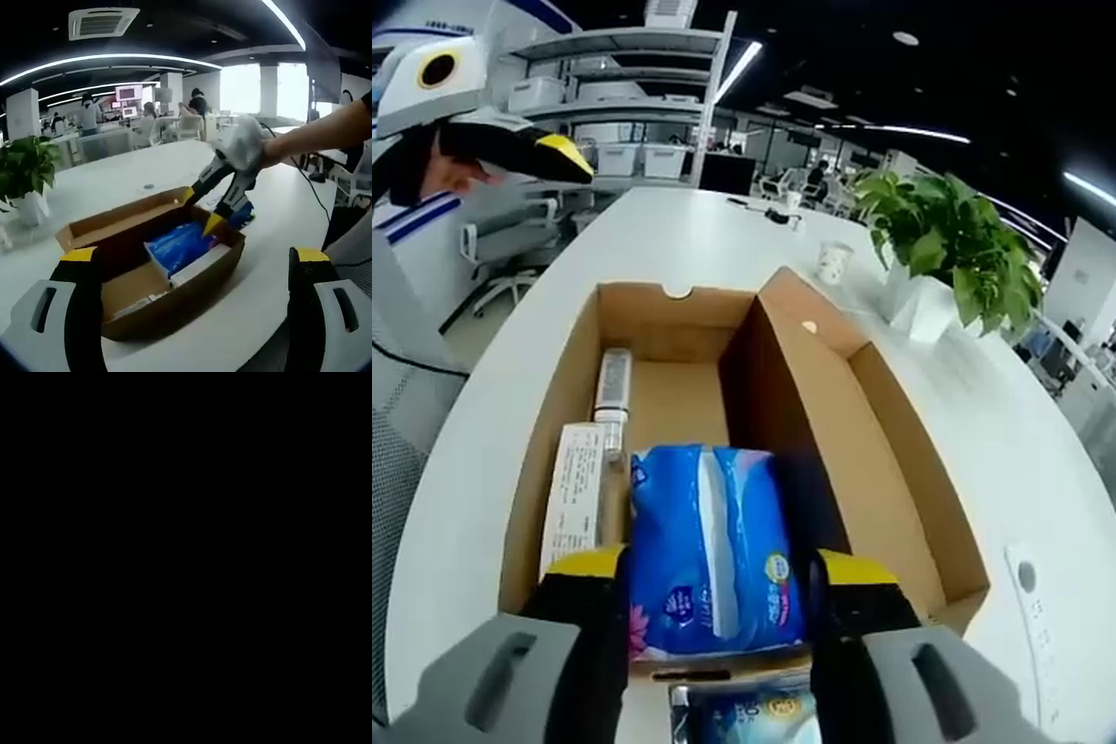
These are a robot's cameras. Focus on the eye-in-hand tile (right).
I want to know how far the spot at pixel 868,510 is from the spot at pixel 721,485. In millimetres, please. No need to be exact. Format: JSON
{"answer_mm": 89}
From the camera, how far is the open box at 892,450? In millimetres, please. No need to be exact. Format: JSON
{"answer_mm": 291}
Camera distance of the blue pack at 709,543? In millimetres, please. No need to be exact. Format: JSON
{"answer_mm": 146}
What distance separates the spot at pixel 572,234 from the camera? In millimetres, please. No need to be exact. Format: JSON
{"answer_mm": 2045}
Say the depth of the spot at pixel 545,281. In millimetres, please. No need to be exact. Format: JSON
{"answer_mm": 438}
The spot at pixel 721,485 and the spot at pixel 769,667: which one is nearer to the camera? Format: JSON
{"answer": "spot at pixel 769,667"}
